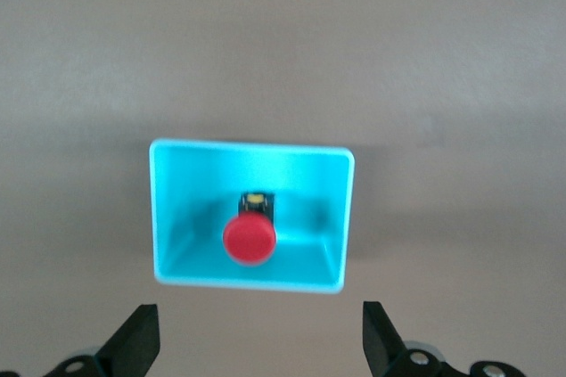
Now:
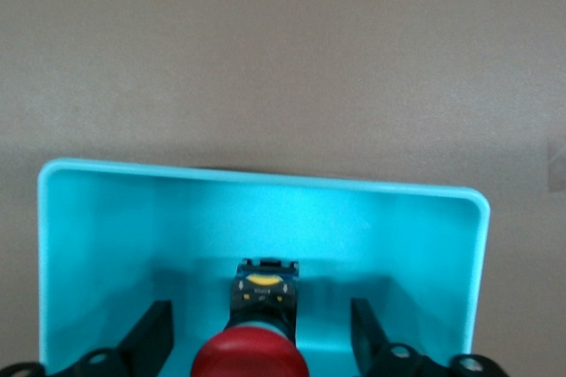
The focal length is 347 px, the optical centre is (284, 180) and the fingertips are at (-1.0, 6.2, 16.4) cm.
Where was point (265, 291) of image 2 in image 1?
[254, 201]
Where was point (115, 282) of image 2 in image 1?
[178, 202]
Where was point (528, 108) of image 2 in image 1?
[404, 102]
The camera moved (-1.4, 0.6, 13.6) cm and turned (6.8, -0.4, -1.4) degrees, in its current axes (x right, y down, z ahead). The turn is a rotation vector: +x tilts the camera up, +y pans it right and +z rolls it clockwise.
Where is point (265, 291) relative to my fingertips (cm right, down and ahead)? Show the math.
Same point in image 1: (254, 201)
Lens distortion: small
Corrected for the turn = (254, 201) rotated by (-6.8, 0.4, 1.4) degrees = (255, 242)
Parallax in y = 242 − 291 = -49 px
Pixels from centre = 242 − 180 = 62 px
Depth = (focal length × move down − pixels from centre × move ahead) ÷ parallax = (347 × 0.6 − 62 × 13.6) ÷ (-49) = (208.2 − 843.2) ÷ (-49) = -635 ÷ (-49) = 13.0 cm
Right of the camera = (x − centre x) × depth ÷ focal length = (265 − 284) × 13.0 ÷ 347 = -0.7 cm
Down from the camera = (y − centre y) × depth ÷ focal length = (291 − 180) × 13.0 ÷ 347 = 4.2 cm
Offset = (right, down, depth) − fingertips = (-0.7, 4.2, 13.0) − (-1.0, 6.2, 16.4) = (0.3, -2.0, -3.4) cm
Would the fingertips close on that exact spot? no
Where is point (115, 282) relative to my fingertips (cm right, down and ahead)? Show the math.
Same point in image 1: (178, 202)
Lens distortion: small
Corrected for the turn = (178, 202) rotated by (-6.8, 0.4, 1.4) degrees = (178, 241)
Parallax in x = 178 − 115 = 63 px
Pixels from centre = 178 − 284 = -106 px
Depth = (focal length × move right − pixels from centre × move ahead) ÷ parallax = (347 × (-1.4) − (-106) × 13.6) ÷ 63 = (-485.8 − (-1441.6)) ÷ 63 = 955.8 ÷ 63 = 15.2 cm
Right of the camera = (x − centre x) × depth ÷ focal length = (115 − 284) × 15.2 ÷ 347 = -7.4 cm
Down from the camera = (y − centre y) × depth ÷ focal length = (282 − 180) × 15.2 ÷ 347 = 4.5 cm
Offset = (right, down, depth) − fingertips = (-7.4, 4.5, 15.2) − (-1.0, 6.2, 16.4) = (-6.4, -1.7, -1.2) cm
Would the fingertips close on that exact spot? no
